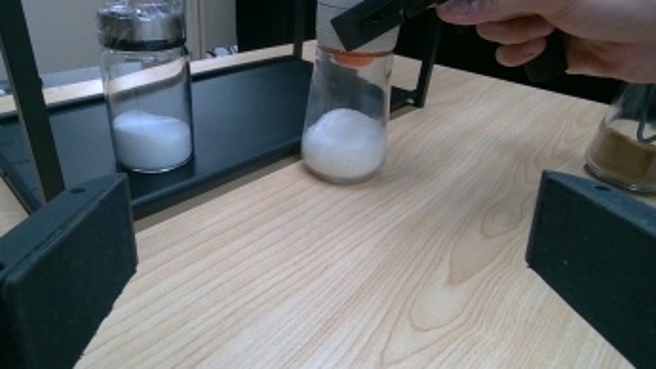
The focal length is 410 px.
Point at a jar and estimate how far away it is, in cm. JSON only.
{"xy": [139, 23], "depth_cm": 29.1}
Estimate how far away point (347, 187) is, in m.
0.364
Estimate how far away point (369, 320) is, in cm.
23.4
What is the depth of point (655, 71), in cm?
26.5
